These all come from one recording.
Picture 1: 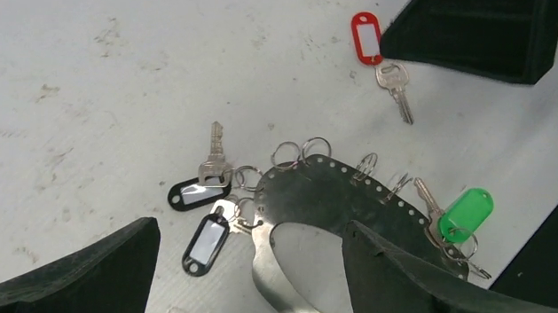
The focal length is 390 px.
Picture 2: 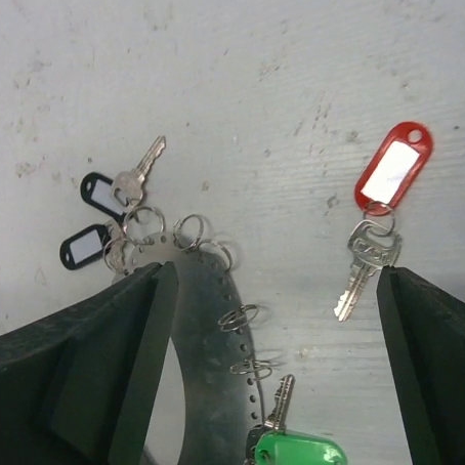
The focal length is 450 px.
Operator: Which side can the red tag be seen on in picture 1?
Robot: right
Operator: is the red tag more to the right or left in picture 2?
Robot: right
